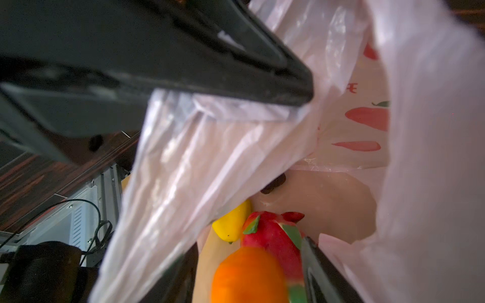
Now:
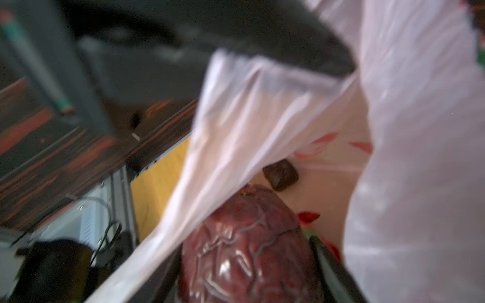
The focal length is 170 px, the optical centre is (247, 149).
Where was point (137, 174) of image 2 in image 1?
[128, 173]
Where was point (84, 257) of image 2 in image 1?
[71, 260]
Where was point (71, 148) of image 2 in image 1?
hidden
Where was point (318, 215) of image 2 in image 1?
[303, 215]
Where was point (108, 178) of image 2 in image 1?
[98, 177]
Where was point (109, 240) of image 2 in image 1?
[99, 240]
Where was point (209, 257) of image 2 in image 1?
moved
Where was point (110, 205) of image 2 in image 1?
[100, 204]
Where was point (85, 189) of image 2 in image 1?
[75, 187]
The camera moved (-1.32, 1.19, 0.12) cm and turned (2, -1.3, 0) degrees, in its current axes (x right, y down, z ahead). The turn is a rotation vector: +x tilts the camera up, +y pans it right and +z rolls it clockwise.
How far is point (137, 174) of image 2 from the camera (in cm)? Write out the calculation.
In image 1: (128, 173)
Lens distortion: small
With the camera's turn undone = (128, 173) rotated by (-2, 1.3, 0) degrees = (133, 179)
Parallax in y = 179 - 174 = 5 px, too small to triangulate
Depth by eye: about 51.4 cm
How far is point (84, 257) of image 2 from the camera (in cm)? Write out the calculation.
In image 1: (71, 260)
Lens distortion: small, but non-square pixels can throw off triangulation
Depth by eye: about 23.3 cm
